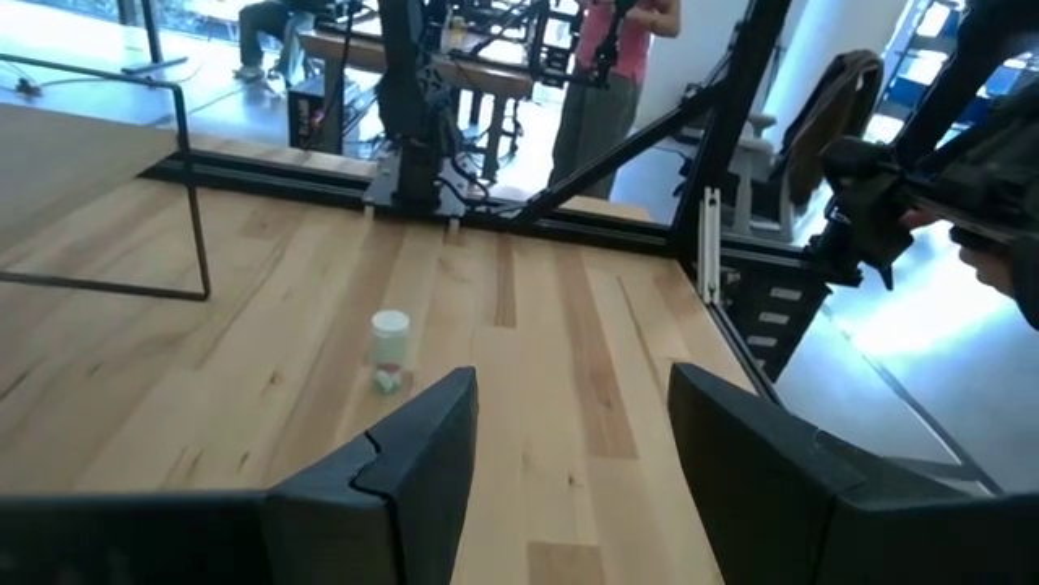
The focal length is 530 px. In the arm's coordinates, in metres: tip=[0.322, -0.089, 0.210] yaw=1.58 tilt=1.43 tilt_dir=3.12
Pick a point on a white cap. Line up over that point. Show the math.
White cap: pixel (392, 324)
Going straight down, the gripper lands: below the image
Offset right in the image ≈ -0.078 m
Offset up in the image ≈ 0.238 m
Image right, in the arm's axes = (cos(yaw), sin(yaw)) = (cos(1.58), sin(1.58)) = (-0.009, 1.000)
Image up, in the arm's axes = (-sin(yaw), cos(yaw)) = (-1.000, -0.009)
Move = offset right × image right + offset up × image up = -0.078 × (-0.009, 1.000) + 0.238 × (-1.000, -0.009) = (-0.237, -0.080) m
Goal = tip + move = (0.322, -0.089) + (-0.237, -0.080) = (0.085, -0.169) m
Length of the move = √((-0.237)² + (-0.080)²) = 0.250 m
Already lined up (within 0.02 m)? 0.250 ≥ 0.02, so no
